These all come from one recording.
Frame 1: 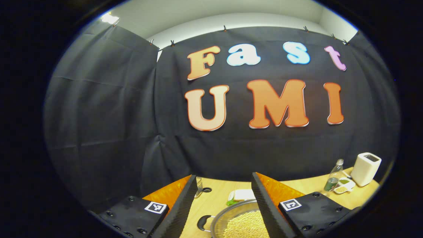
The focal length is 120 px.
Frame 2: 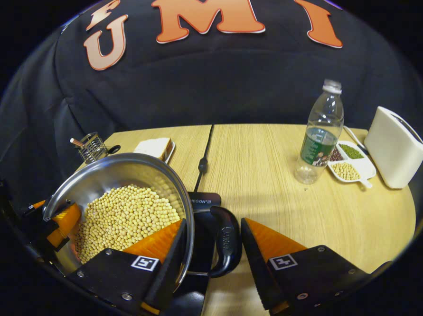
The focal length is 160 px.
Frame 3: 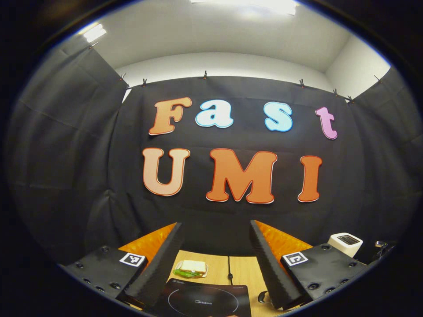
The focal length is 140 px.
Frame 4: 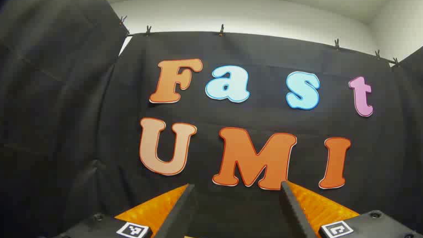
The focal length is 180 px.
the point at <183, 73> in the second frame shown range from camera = 0.43 m
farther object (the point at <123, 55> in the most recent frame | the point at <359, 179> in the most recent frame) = the point at <123, 55> in the most recent frame
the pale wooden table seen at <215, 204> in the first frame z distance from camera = 0.47 m
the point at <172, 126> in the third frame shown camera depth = 0.81 m
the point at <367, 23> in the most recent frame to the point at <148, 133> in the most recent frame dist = 2.85 m
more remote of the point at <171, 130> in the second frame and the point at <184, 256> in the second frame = the point at <171, 130> in the second frame
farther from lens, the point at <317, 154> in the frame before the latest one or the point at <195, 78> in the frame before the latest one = the point at <195, 78> in the frame before the latest one
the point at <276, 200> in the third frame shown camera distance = 0.64 m
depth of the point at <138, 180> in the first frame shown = 0.66 m
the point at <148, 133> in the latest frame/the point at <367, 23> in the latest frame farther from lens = the point at <367, 23> in the latest frame
